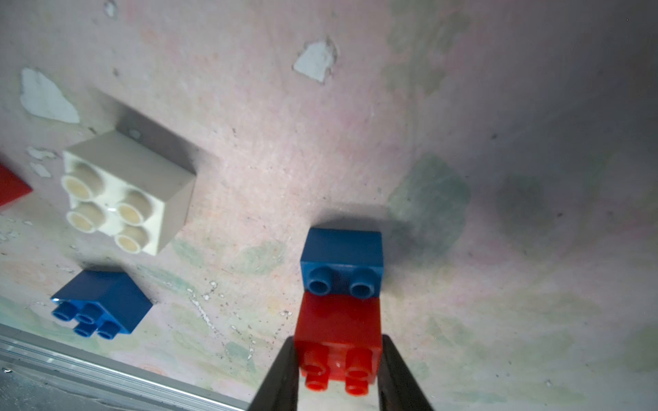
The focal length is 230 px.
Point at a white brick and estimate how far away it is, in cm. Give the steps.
Pixel: (117, 192)
Opposite edges: (103, 233), (142, 145)
Span in pixels = sqrt((142 - 103)^2 + (233 - 145)^2) = 96 px
Real span ≈ 3.6 cm
Depth = focal length * real span / span in pixels = 230 * 3.6 / 96 = 8.6 cm
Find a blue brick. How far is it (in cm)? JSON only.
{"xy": [342, 251], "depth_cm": 9.1}
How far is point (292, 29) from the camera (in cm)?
6.5
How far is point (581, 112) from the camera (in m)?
0.068
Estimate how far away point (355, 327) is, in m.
0.086
